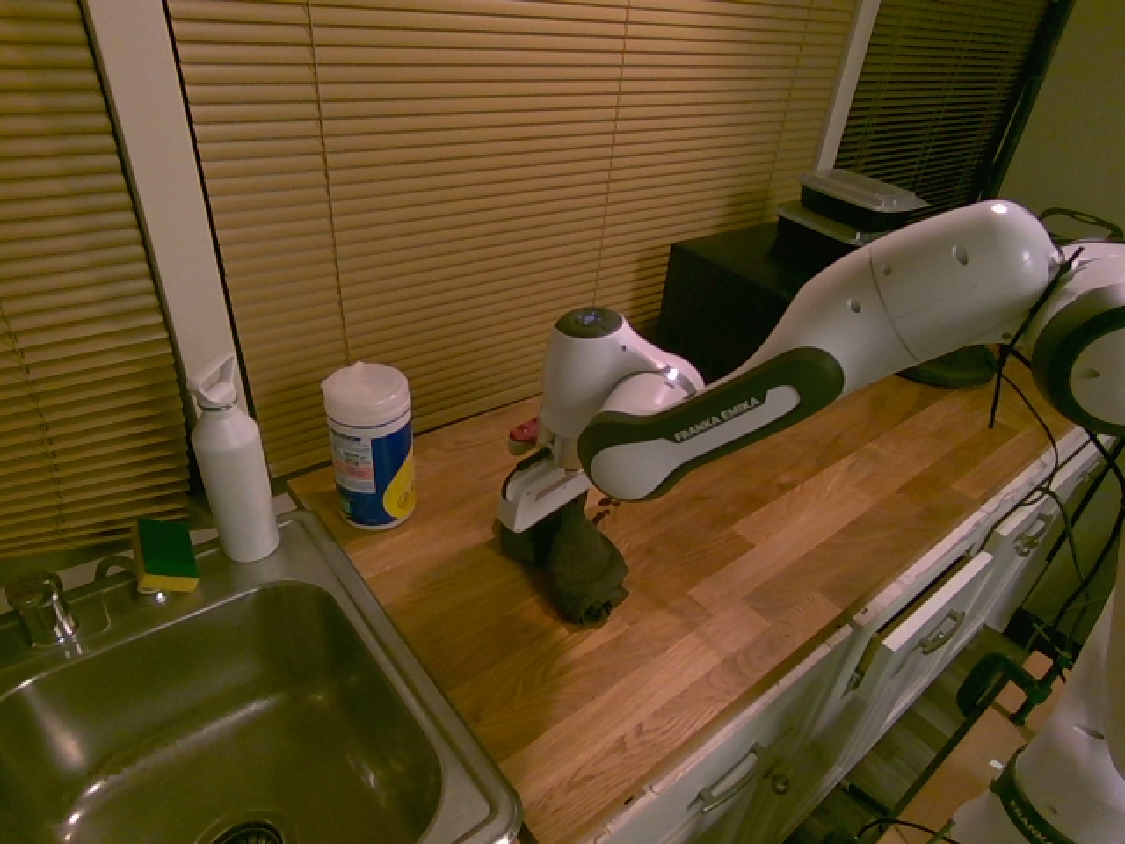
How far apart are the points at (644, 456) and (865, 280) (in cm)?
23.7
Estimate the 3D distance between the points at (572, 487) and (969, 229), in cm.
50.0
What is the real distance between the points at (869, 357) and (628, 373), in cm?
24.3
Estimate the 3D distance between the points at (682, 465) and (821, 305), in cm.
18.3
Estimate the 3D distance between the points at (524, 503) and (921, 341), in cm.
44.0
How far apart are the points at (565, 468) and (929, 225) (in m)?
0.446
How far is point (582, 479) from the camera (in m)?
0.868
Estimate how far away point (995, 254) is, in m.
0.510
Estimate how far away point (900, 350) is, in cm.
56.4
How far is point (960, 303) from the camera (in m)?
0.529
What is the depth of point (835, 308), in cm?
57.0
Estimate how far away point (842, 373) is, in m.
0.576
